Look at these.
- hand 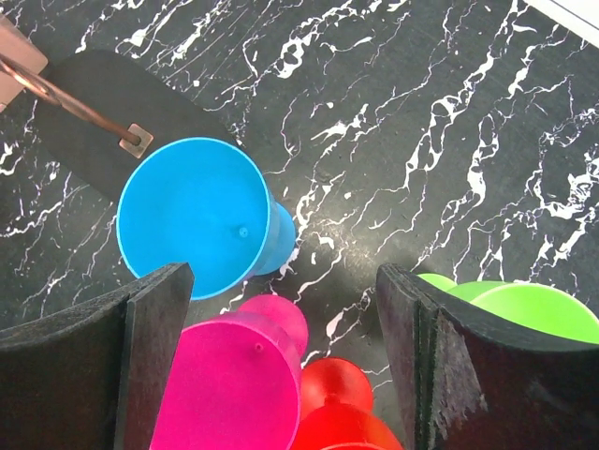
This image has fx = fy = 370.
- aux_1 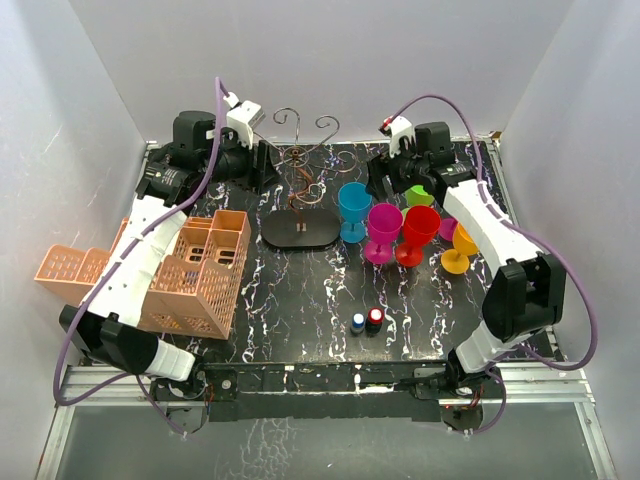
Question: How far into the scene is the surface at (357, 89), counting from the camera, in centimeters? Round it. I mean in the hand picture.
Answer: 36 cm.

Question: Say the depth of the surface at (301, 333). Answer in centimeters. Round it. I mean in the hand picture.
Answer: 34 cm.

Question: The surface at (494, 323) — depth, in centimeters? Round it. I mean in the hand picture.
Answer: 8 cm.

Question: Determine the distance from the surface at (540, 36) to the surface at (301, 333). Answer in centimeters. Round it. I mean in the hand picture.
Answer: 37 cm.

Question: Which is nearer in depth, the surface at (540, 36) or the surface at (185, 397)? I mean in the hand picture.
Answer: The surface at (185, 397).

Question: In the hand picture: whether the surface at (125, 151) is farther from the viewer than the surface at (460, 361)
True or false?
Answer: True.

